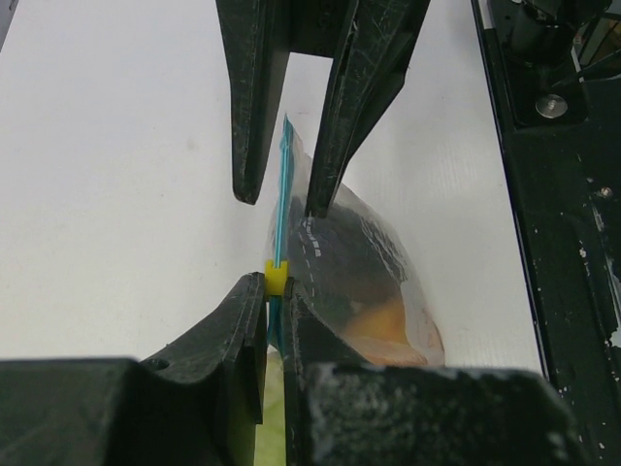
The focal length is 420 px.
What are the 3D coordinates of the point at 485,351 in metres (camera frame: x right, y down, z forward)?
(0.155, 0.106, 0.381)

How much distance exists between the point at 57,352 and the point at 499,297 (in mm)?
454

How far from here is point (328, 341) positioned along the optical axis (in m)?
0.087

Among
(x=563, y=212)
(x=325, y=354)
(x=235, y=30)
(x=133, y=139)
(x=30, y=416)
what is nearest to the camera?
(x=30, y=416)

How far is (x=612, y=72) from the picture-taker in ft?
1.523

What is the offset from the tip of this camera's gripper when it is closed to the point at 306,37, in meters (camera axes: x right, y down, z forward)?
(0.010, -0.099, 0.026)

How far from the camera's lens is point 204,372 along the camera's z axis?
65mm

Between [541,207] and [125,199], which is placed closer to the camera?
[541,207]

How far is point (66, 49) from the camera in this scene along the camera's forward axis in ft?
2.021

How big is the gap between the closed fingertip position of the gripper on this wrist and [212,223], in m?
0.334

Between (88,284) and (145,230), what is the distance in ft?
0.285

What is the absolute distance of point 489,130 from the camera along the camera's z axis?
1.519 ft

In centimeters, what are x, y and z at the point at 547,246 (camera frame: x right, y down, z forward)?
(22.3, 1.3, 40.7)

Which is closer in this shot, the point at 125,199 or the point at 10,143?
the point at 125,199

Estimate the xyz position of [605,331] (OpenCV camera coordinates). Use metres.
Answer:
(0.254, 0.085, 0.372)

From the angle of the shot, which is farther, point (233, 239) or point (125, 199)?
point (125, 199)

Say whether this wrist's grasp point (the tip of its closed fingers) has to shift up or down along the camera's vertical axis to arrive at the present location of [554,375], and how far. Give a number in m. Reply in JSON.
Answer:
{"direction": "down", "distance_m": 0.103}

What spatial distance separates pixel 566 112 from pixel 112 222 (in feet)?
1.701

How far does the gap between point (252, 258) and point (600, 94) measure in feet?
1.328

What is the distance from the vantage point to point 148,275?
1.492 ft

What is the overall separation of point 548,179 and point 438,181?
0.106m

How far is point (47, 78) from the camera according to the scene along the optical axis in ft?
1.966

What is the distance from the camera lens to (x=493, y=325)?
388 millimetres

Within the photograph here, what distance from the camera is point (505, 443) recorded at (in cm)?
3.0

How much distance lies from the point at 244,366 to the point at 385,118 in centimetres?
45.3

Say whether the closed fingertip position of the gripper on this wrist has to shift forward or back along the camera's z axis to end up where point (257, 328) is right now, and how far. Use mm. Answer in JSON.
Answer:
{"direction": "back", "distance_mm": 48}

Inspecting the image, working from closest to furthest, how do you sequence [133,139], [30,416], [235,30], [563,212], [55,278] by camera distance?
[30,416], [235,30], [563,212], [55,278], [133,139]
